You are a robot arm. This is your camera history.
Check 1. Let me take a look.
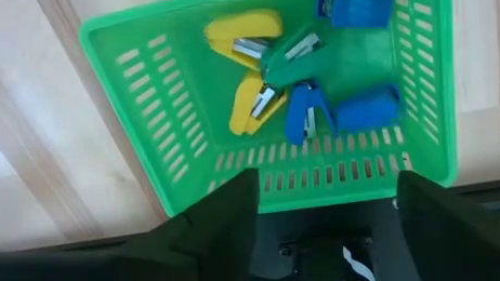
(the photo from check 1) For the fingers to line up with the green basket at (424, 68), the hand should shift 49 mm right.
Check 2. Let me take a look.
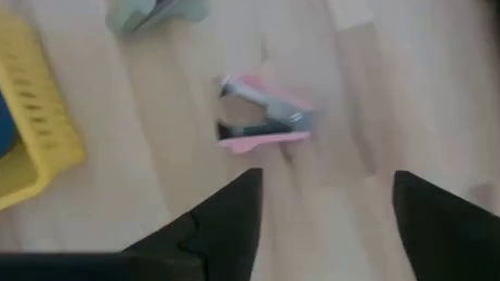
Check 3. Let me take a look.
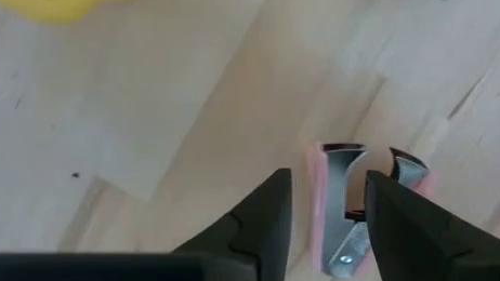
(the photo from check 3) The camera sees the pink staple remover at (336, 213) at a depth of 133 mm.
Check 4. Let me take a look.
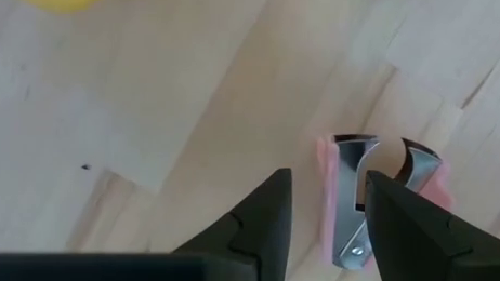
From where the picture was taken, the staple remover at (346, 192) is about 129 mm away.
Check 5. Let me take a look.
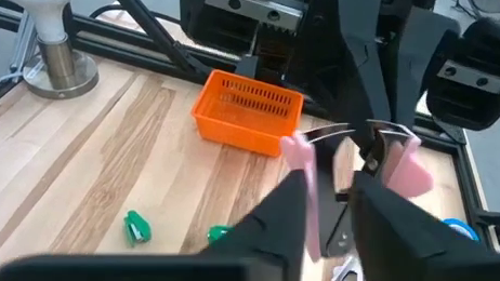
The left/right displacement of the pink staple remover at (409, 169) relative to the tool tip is 29 mm right.
